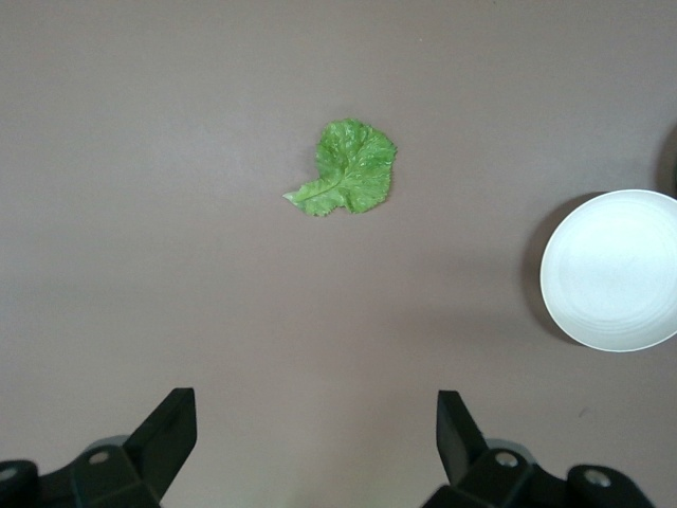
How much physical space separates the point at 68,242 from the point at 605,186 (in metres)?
0.807

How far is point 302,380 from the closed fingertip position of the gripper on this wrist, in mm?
499

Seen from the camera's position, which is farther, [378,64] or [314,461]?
[314,461]

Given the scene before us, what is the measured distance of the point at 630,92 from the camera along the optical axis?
550mm

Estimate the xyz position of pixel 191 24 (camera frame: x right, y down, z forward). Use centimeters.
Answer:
(-21.4, -33.4, 58.1)

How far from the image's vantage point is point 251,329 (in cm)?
63.8

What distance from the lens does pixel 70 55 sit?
59.9 centimetres

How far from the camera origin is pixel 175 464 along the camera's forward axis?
0.135 m

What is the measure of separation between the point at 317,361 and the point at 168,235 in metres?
0.301

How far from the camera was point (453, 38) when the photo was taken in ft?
1.830

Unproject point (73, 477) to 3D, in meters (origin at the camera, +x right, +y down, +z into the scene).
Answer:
(-0.066, 0.054, 0.101)

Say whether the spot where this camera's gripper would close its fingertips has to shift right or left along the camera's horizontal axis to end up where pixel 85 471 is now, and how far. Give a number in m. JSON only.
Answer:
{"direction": "left", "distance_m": 0.054}

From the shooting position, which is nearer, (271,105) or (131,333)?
(271,105)

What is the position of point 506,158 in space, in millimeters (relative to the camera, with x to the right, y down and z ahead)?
(231, -141, 574)

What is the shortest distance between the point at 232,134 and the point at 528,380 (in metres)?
0.574

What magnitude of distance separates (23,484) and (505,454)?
0.393 ft

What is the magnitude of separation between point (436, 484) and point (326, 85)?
2.081 feet

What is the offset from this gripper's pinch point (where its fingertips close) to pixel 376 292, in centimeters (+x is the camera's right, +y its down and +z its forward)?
(6.1, -1.1, 45.1)

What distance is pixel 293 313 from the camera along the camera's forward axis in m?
0.630

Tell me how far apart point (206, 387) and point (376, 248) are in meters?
0.352

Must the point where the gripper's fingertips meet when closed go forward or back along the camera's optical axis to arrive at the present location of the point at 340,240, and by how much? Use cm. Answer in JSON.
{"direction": "forward", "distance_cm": 44.5}

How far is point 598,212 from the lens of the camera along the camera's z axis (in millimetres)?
562

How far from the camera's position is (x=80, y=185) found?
2.055 feet

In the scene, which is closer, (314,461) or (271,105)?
(271,105)

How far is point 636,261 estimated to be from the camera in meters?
0.570
